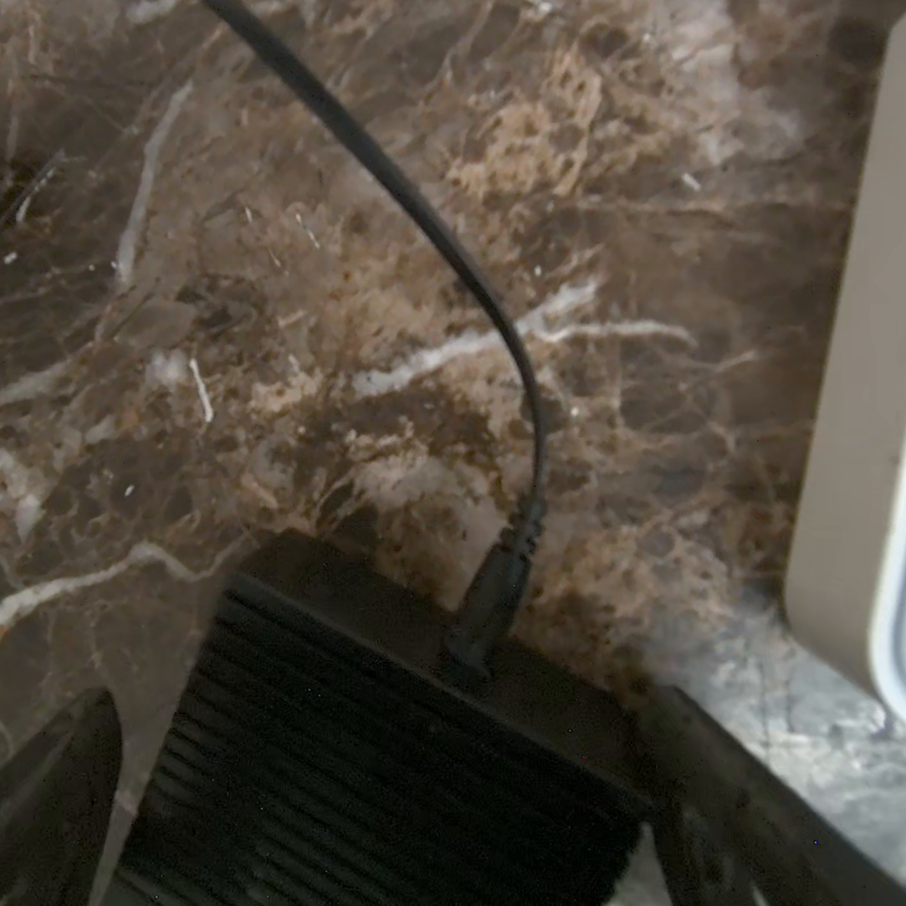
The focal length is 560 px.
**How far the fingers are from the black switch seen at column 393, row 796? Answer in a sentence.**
Right now, the black switch seen at column 393, row 796 is 1.3 centimeters from the gripper tips.

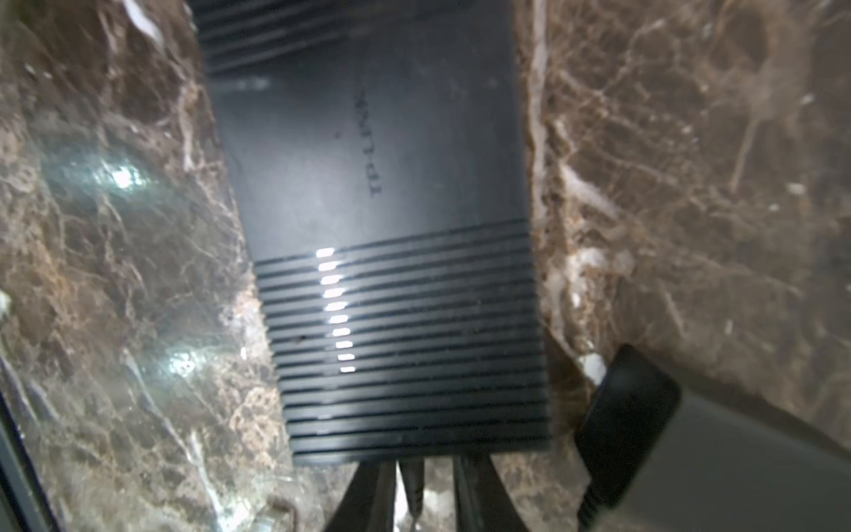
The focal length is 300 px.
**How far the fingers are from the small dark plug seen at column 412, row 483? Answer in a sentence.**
Right now, the small dark plug seen at column 412, row 483 is 1.3 centimeters from the gripper tips.

